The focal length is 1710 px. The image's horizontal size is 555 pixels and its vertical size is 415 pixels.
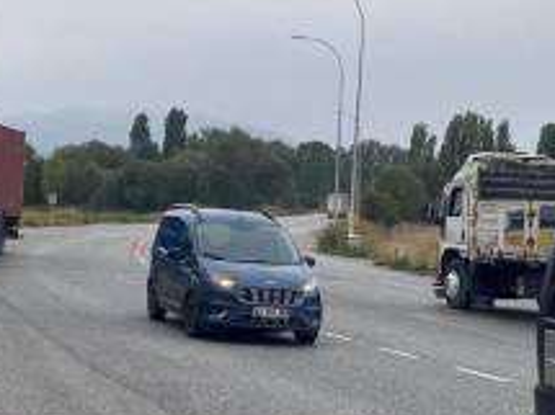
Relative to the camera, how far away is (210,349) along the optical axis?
19082 millimetres

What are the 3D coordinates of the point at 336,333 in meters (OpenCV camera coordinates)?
(0.78, 1.68, 22.76)

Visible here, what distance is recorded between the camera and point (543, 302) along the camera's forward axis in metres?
9.96

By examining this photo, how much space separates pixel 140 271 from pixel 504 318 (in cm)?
1067

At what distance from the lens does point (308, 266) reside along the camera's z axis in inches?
836

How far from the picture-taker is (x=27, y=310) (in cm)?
2397

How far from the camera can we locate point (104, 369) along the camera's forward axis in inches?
640

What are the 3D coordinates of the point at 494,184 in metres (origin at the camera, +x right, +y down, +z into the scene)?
(3.69, -0.39, 29.75)

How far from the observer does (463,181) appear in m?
30.1

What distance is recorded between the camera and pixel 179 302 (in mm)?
21202

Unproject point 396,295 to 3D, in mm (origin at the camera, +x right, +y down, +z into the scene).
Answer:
(2385, 1779, 34807)

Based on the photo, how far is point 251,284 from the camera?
19986 millimetres

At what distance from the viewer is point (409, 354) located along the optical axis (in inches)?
783
